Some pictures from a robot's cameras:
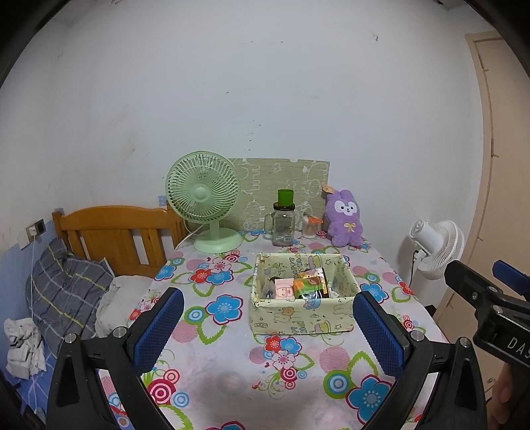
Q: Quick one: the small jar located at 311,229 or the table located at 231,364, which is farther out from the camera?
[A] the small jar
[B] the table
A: A
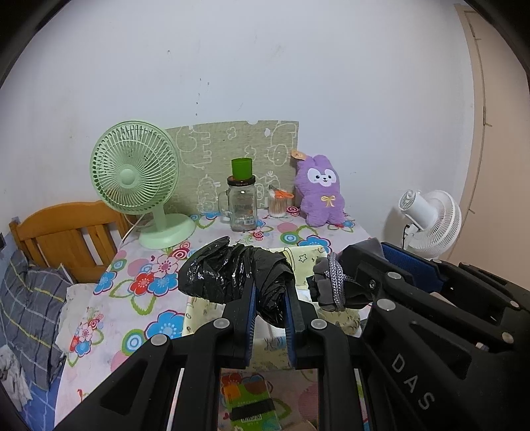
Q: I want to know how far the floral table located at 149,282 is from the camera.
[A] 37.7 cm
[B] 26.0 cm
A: A
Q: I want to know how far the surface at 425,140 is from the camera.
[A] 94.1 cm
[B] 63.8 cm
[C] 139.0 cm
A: B
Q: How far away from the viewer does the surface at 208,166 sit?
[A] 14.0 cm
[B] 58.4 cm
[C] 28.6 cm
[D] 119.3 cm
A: B
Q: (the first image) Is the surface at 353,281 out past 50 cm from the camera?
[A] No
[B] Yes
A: A
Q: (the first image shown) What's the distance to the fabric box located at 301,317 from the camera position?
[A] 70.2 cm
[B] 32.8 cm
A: B
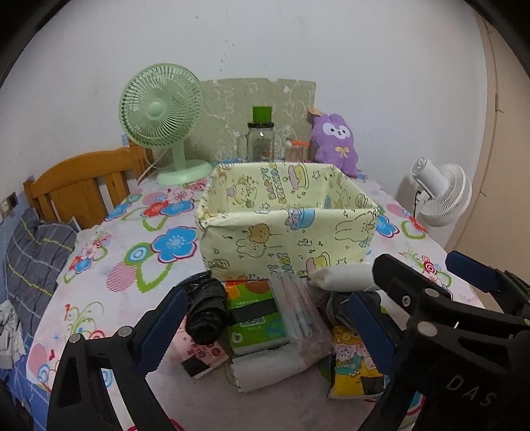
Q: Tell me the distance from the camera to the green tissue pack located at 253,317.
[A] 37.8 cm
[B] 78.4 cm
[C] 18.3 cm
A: C
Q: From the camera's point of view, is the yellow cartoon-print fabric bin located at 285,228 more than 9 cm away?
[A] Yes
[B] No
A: A
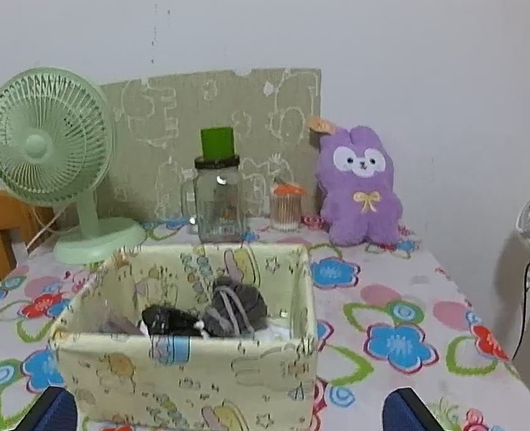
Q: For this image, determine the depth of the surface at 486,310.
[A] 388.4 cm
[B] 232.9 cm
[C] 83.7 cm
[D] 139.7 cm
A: C
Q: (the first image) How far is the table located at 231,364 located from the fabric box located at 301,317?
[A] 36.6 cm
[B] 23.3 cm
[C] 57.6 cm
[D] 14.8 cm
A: D
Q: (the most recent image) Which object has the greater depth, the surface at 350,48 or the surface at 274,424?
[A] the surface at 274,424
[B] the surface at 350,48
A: B
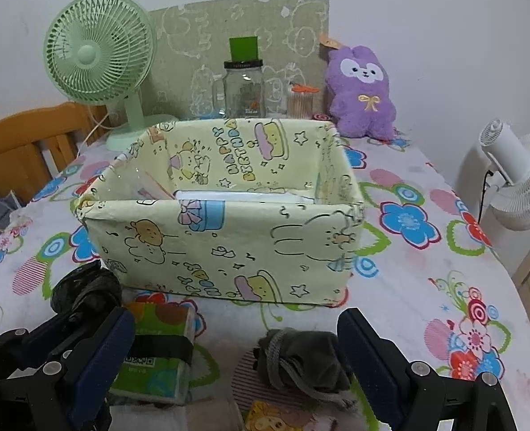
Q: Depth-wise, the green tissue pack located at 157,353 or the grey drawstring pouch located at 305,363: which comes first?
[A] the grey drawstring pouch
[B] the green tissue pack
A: A
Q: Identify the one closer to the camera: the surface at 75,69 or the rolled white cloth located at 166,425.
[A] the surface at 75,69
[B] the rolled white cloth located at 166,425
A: B
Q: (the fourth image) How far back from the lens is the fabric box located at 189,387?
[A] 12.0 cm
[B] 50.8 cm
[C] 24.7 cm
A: C
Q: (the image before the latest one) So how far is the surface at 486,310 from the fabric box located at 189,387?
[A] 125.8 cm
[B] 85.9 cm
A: B
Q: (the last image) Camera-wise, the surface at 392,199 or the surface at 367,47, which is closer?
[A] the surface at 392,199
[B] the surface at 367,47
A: A
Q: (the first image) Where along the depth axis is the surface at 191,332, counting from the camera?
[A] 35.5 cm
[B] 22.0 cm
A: A
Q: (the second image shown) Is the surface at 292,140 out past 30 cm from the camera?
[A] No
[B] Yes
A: B
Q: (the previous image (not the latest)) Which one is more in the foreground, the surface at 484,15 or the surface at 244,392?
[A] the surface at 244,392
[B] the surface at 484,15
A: A
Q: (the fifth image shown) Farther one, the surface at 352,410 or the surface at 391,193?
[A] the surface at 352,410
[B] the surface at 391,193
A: B
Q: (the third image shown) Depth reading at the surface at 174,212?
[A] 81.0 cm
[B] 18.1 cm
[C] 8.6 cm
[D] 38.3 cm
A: D
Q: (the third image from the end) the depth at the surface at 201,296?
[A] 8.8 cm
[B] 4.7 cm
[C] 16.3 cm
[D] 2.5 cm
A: C
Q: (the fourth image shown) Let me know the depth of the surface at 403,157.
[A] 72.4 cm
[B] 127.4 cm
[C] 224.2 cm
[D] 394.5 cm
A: A
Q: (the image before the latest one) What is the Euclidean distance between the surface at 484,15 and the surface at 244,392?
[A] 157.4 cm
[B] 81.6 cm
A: B
